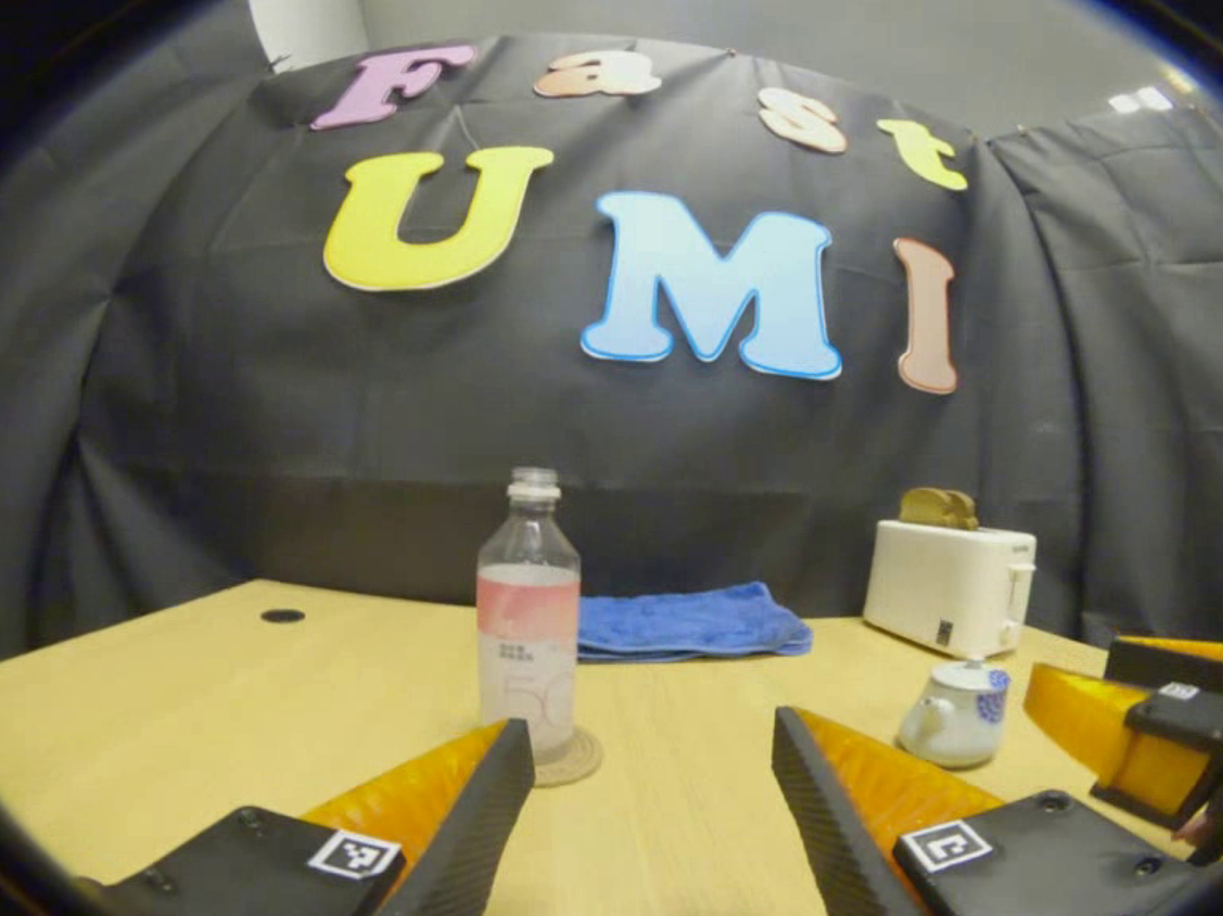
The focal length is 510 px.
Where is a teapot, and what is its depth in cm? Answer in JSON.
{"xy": [956, 711], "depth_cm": 26.6}
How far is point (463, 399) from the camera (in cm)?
62.0
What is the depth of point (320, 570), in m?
0.61
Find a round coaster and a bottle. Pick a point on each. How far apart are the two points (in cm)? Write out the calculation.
Round coaster: at (573, 759), depth ~ 29.9 cm
Bottle: at (528, 619), depth ~ 27.2 cm
Offset in the image plane ~ 12.2 cm
Depth offset = 29.9 - 27.2 = 2.7 cm
Distance = sqrt(offset in the image plane**2 + depth offset**2) = sqrt(12.2**2 + 2.7**2) = 12.5 cm
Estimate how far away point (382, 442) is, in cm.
60.9
